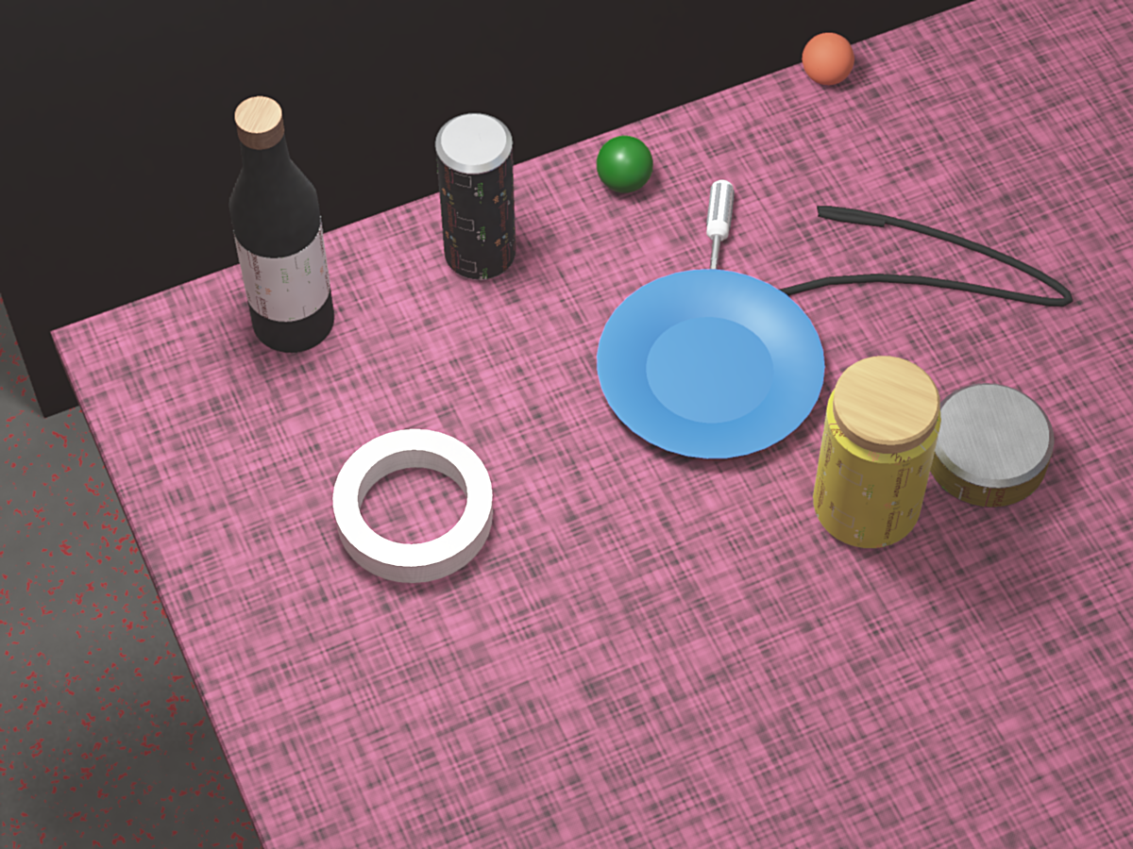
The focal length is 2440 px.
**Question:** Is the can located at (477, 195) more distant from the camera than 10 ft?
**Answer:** no

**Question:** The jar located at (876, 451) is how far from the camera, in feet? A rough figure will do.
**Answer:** about 5 ft

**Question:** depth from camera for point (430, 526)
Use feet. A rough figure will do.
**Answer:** about 5 ft

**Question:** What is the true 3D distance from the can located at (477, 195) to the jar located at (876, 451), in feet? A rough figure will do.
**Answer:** about 1 ft

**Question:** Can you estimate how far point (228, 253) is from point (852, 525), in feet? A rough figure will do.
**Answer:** about 3 ft

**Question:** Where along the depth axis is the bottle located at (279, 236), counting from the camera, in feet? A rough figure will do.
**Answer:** about 5 ft

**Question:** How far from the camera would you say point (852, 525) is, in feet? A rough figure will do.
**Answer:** about 5 ft

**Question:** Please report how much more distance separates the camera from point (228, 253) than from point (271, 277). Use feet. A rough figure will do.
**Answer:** about 2 ft

